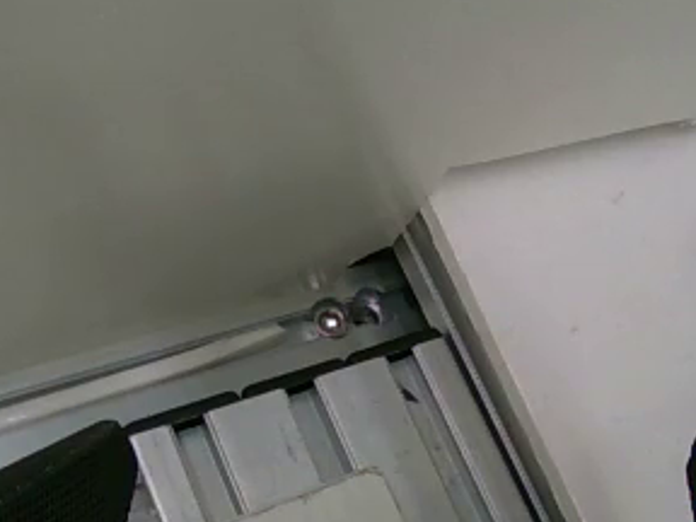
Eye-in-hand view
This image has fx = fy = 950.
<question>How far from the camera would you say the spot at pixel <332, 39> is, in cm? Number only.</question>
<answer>17.8</answer>
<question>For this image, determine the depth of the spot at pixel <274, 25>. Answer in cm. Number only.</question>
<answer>16.8</answer>
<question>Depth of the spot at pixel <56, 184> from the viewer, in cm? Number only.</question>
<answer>18.2</answer>
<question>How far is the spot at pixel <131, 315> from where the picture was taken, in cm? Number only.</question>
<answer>23.8</answer>
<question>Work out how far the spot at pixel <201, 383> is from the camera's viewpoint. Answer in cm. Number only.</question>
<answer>24.8</answer>
